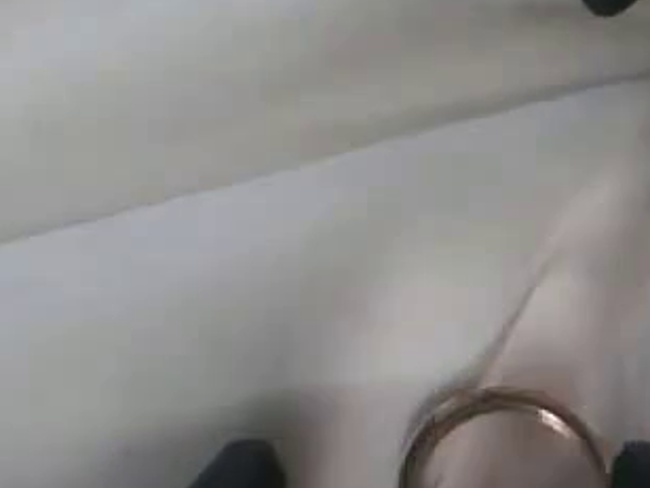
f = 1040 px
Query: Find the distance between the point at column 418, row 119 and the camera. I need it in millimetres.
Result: 152 millimetres
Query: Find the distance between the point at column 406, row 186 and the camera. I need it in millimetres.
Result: 145 millimetres
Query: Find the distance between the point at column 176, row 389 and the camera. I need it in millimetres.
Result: 145 millimetres
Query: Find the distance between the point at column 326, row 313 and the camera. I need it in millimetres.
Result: 142 millimetres
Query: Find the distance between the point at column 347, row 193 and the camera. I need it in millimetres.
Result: 147 millimetres
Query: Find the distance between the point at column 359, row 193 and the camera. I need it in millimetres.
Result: 146 millimetres
